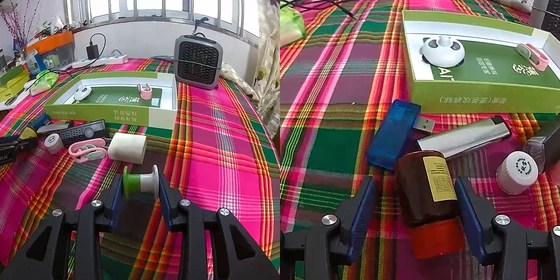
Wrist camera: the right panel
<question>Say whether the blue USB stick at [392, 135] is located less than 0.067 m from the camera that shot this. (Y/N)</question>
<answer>N</answer>
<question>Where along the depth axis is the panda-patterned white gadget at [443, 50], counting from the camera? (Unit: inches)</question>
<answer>7.5 in</answer>
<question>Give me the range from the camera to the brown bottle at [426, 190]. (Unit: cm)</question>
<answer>9.9 cm</answer>
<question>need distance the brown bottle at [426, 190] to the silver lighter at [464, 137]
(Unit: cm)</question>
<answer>5.9 cm</answer>
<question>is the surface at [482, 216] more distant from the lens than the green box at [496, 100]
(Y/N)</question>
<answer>N</answer>
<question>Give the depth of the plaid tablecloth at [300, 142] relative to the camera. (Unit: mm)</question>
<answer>138 mm</answer>
